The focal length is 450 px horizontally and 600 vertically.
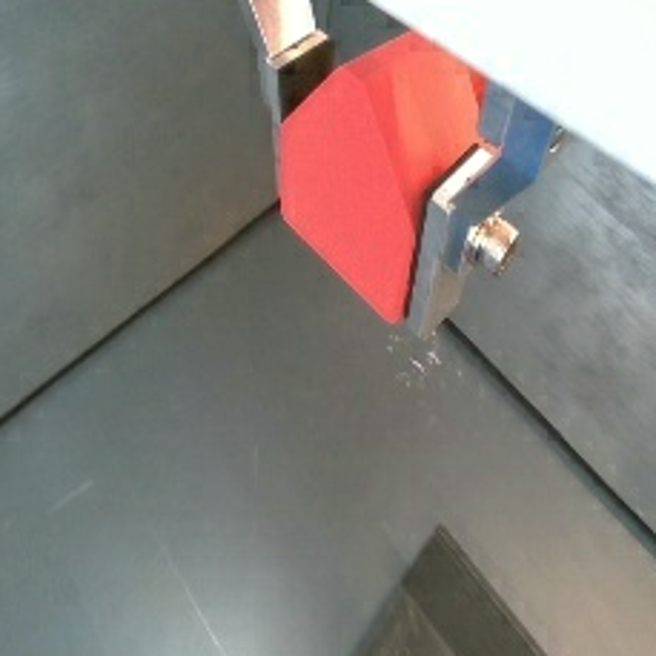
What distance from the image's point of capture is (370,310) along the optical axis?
15.17 inches

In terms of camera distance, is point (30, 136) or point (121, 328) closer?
point (30, 136)

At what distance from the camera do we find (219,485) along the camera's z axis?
312 millimetres

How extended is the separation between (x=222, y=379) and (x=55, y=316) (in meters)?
0.125

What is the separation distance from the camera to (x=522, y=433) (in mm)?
345

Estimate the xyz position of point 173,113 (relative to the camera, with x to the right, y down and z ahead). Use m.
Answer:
(-0.124, -0.129, 0.359)

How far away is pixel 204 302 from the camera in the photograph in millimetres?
377

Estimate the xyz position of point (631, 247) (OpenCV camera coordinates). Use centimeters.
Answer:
(21.7, -4.3, 31.5)

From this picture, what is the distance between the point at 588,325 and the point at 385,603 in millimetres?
210

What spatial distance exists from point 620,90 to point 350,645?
276 millimetres

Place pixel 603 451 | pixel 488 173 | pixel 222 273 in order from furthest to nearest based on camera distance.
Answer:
pixel 222 273 > pixel 603 451 > pixel 488 173

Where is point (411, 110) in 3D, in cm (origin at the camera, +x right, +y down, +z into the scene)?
(2.4, -4.6, 12.7)

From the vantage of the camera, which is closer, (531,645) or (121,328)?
(531,645)

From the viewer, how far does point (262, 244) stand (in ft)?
1.338

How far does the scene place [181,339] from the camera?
0.360m

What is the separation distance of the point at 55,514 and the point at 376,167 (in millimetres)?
289

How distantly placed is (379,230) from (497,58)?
0.059m

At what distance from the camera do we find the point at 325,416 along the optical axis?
13.40 inches

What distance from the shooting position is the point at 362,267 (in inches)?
5.36

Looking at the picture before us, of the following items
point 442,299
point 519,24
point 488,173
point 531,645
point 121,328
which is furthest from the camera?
point 121,328

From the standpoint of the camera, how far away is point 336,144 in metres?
0.129

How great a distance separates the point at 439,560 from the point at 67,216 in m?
0.312

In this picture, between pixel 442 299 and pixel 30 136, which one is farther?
pixel 30 136
